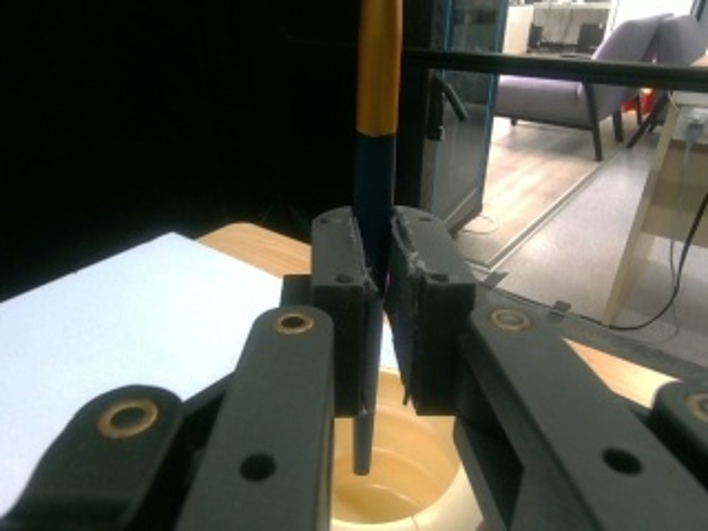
| farther object (the point at (x=585, y=253) | the point at (x=118, y=209)) | the point at (x=585, y=253) |
| Distance (the point at (x=585, y=253), the point at (x=465, y=87)) | 84.4 cm |
| depth to the point at (x=32, y=370) | 37.1 cm |
| distance from camera to the point at (x=543, y=235) | 213.4 cm |
| sensor-to-point at (x=465, y=87) distance | 174.1 cm |
